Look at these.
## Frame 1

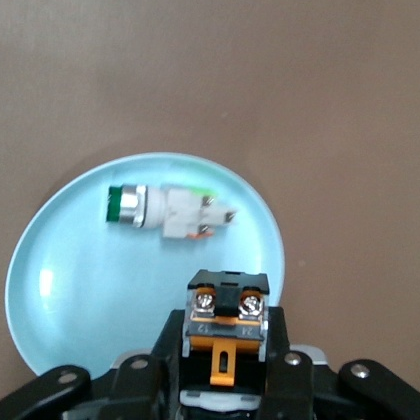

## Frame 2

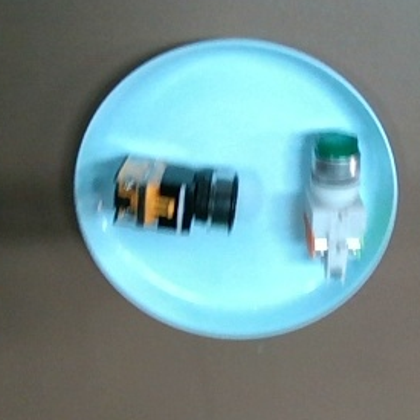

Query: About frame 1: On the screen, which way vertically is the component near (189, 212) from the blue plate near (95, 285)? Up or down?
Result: up
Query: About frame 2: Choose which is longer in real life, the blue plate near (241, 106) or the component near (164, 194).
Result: the blue plate
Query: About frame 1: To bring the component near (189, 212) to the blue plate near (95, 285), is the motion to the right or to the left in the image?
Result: left
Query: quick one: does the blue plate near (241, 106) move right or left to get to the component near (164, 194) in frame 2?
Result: left
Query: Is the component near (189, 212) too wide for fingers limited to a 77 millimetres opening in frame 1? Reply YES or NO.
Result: NO
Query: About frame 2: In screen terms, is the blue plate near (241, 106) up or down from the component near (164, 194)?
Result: up
